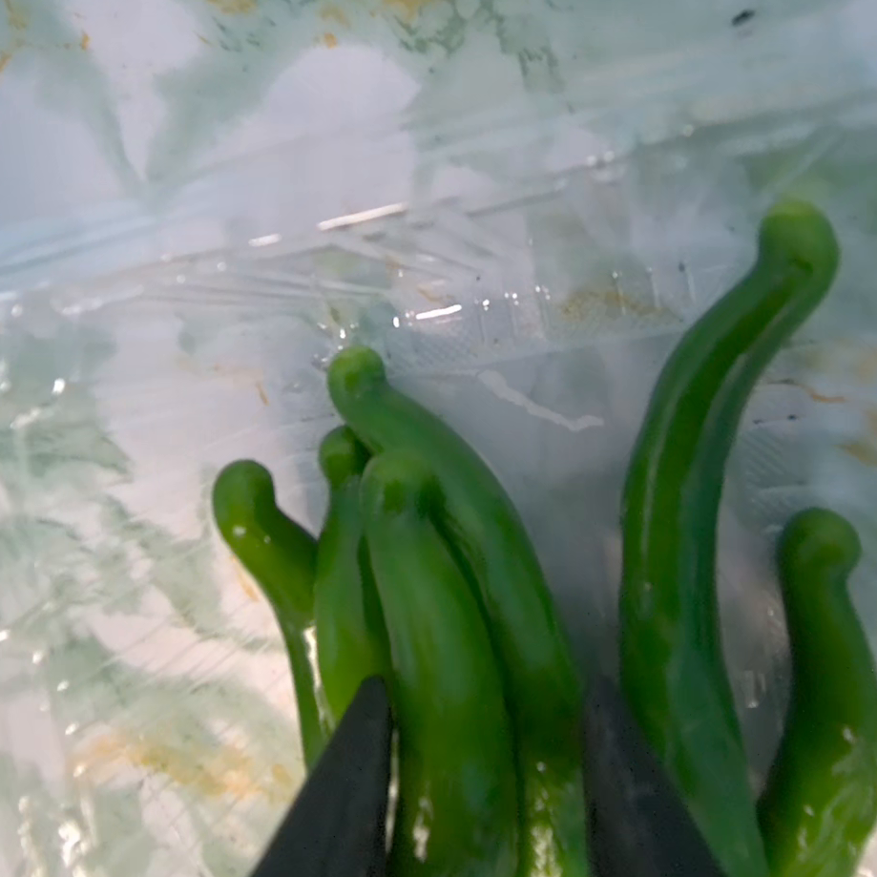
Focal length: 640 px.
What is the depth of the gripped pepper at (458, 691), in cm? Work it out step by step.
Physical size ≈ 1.5 cm
Edge pixels: (392, 696), (504, 688)
Size in pixels = √((504 - 392)² + (696 - 688)²) = 112 px
Depth = focal length × physical size / size in pixels = 640 × 1.5 / 112 = 8.6 cm
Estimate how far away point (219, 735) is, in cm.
14.7
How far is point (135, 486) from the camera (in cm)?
14.6
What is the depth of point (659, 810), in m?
0.064
